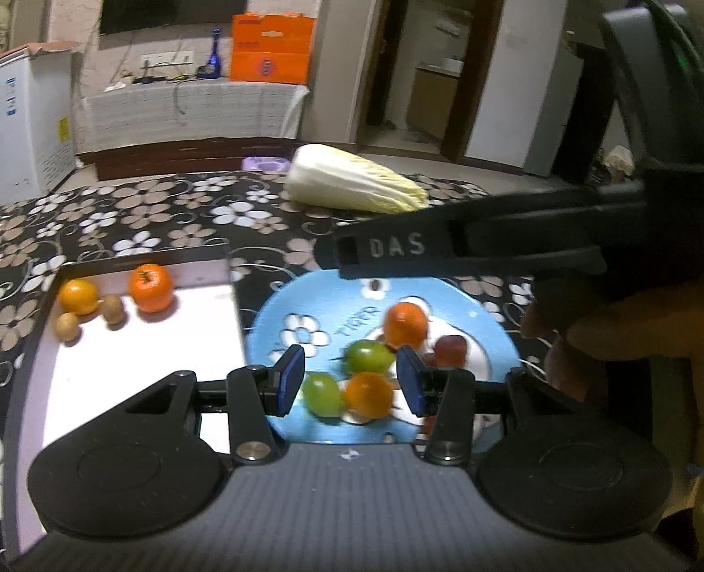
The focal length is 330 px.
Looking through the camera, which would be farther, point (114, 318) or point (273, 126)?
point (273, 126)

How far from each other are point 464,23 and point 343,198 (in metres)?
3.798

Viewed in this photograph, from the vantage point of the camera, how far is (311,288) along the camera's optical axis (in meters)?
0.279

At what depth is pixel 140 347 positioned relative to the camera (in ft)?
0.723

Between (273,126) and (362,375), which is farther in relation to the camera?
(273,126)

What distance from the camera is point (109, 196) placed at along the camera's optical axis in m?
0.408

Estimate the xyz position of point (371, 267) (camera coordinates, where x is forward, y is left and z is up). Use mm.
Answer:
(114, -7, 3)

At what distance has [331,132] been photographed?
2.121 meters

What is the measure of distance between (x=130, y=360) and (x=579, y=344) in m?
0.282

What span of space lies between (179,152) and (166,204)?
140.3 centimetres

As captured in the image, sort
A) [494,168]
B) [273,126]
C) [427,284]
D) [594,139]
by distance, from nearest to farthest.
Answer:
1. [427,284]
2. [273,126]
3. [494,168]
4. [594,139]

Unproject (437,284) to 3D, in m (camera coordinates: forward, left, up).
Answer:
(0.303, -0.080, -0.008)

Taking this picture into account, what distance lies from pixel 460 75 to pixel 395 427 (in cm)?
297.8

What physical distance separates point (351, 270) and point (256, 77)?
5.690 ft

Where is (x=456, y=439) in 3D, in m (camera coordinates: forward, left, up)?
(0.064, -0.023, -0.036)

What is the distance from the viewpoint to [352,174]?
1.402 ft

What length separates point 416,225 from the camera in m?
0.096

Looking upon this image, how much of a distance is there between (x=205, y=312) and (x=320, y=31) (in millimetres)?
2086

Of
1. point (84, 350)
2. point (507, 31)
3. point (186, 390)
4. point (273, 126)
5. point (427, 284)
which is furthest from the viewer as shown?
point (507, 31)

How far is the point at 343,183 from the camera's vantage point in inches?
16.80

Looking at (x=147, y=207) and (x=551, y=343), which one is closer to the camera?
(x=551, y=343)

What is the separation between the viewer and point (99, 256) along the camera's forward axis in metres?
0.299

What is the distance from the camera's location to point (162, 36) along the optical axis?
1.330 meters
